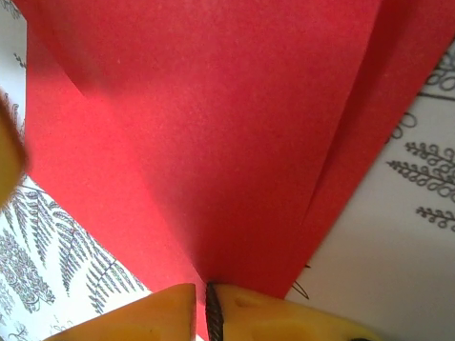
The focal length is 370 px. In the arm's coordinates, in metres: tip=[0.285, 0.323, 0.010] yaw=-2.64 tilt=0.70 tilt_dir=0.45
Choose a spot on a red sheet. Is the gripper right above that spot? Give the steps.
Red sheet: pixel (220, 42)
Spot straight below the gripper: (207, 298)
Error right in the image ≈ 0.008 m
Error up in the image ≈ 0.063 m
Image right, in the arm's axes = (cos(yaw), sin(yaw)) = (cos(-2.64), sin(-2.64)) = (-0.877, -0.481)
Image up, in the arm's axes = (-sin(yaw), cos(yaw)) = (0.481, -0.877)
Move = error right × image right + error up × image up = 0.008 × (-0.877, -0.481) + 0.063 × (0.481, -0.877) = (0.023, -0.059) m
Target = tip + move = (0.285, 0.323) + (0.023, -0.059) = (0.308, 0.264) m
Distance to move = √(0.023² + (-0.059)²) = 0.063 m
Lined up (within 0.02 m)? 0.063 ≥ 0.02, so no
